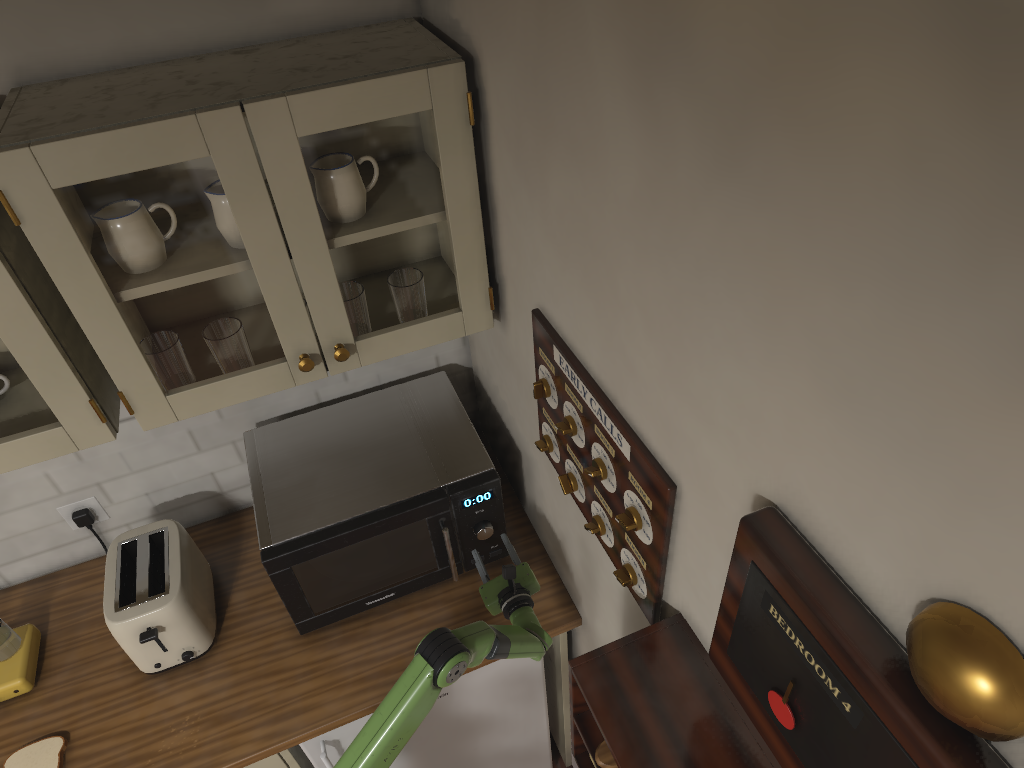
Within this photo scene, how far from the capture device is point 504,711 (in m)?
1.671

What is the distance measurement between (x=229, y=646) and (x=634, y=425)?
1.107 metres

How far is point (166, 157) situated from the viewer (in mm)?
954

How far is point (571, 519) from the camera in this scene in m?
1.328

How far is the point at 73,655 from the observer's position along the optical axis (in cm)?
150.6

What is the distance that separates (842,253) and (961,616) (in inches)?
9.88

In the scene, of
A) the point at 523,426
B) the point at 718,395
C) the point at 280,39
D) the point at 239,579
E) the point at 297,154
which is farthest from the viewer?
the point at 239,579

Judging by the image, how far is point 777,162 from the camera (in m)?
0.498

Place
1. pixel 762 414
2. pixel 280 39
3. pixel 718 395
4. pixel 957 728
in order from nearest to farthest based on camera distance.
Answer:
pixel 957 728 < pixel 762 414 < pixel 718 395 < pixel 280 39

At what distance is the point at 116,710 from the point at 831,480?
1487 millimetres

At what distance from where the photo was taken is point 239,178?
1007 millimetres

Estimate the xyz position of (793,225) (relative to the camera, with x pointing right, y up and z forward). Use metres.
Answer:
(0.206, 0.116, 0.502)

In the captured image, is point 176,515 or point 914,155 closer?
point 914,155

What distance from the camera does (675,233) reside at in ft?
2.161

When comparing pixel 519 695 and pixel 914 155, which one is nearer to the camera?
pixel 914 155

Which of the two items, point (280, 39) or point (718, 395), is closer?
point (718, 395)

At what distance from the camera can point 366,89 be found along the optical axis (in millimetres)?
999

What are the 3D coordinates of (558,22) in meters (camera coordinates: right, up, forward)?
(0.051, 0.397, 0.755)

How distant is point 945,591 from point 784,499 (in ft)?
0.534

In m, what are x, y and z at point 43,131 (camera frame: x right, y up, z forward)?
(-0.626, 0.338, 0.920)

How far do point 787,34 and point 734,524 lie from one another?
1.530 ft

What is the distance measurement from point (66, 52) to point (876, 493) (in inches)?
50.63

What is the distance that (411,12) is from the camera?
4.074 feet
